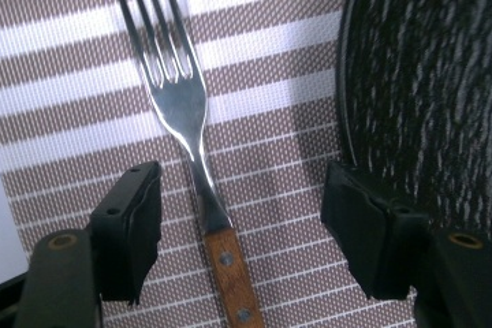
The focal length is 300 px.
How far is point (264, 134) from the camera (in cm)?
12.9
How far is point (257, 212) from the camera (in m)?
0.134
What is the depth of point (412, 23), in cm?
11.2
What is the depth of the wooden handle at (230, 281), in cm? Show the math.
True size ~ 1.4 cm
Endpoints: (217, 285), (248, 276)
Size in the image = sqrt((248 - 217)**2 + (285 - 276)**2) = 32 px
Distance from the camera = focal length * true size / size in the image = 300 * 1.4 / 32 = 13.1 cm
